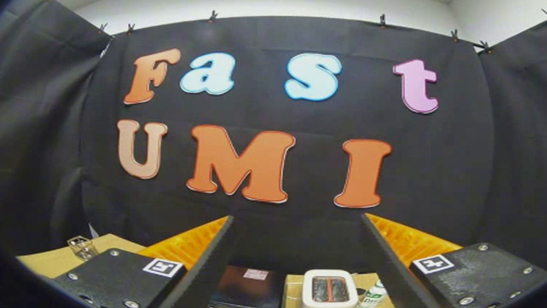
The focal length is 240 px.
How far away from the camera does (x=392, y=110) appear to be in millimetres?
723

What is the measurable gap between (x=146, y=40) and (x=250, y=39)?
52.5 cm

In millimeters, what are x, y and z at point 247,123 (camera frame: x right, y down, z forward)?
(-88, -116, 782)

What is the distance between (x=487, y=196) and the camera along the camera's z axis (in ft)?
2.20

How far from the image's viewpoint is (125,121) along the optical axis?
86.4 centimetres

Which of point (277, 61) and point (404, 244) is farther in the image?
point (277, 61)

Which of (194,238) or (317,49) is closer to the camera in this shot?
(194,238)

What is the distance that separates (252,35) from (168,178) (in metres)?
0.69

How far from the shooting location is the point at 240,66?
0.79 metres

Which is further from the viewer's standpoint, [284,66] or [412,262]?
[284,66]

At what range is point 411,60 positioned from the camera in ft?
2.36

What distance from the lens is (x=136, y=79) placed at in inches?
33.86

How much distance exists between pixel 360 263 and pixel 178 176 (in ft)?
2.47

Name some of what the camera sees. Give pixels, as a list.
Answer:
- green label (371, 296)
- dark toaster oven (248, 300)
- white two-slot toaster (326, 296)
- little wire rack (82, 246)

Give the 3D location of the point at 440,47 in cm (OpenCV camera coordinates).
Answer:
(68.6, -50.2, 70.5)

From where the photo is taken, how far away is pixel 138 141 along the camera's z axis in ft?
2.79

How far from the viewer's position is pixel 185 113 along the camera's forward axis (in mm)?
821

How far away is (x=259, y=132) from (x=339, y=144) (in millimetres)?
266
